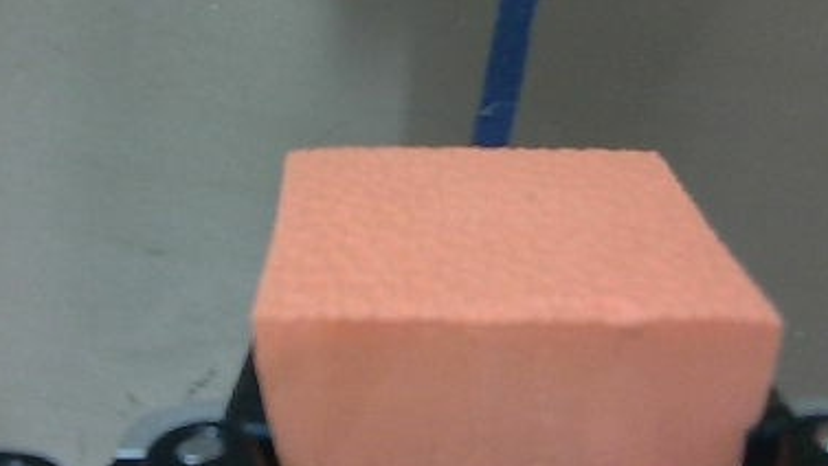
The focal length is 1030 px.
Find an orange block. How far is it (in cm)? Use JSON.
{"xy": [517, 350], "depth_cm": 11.7}
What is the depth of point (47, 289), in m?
0.282
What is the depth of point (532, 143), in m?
0.273
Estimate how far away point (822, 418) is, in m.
0.114
